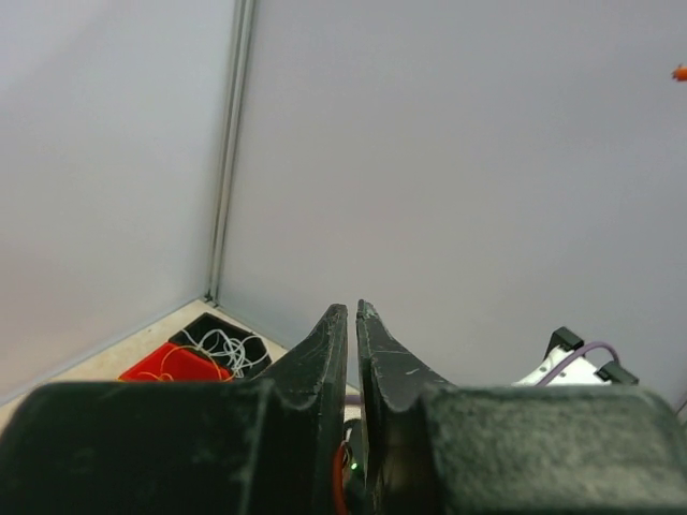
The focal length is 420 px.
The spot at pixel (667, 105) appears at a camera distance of 0.60 meters.
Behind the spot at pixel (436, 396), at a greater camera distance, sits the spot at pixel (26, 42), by 0.51 meters.
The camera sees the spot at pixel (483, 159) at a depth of 0.74 meters.
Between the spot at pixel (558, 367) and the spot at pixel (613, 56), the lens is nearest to the spot at pixel (558, 367).
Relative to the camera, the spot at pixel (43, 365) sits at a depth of 0.77 meters.
